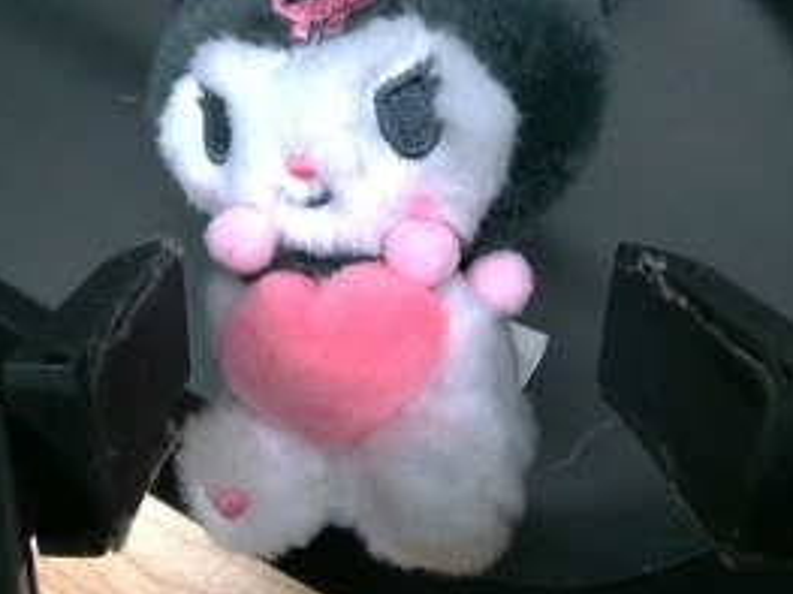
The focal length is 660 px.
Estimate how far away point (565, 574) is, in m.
0.133
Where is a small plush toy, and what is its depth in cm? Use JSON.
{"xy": [378, 85], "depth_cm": 8.9}
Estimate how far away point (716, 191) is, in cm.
13.4
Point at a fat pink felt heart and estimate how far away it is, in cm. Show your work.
Location: (333, 342)
Endpoints: (243, 302), (421, 391)
Size in the image = √((421 - 243)² + (391 - 302)²) = 199 px
True size ≈ 2.7 cm
Distance = focal length · true size / size in the image = 660 · 2.7 / 199 = 9.0 cm
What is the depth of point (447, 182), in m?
0.089
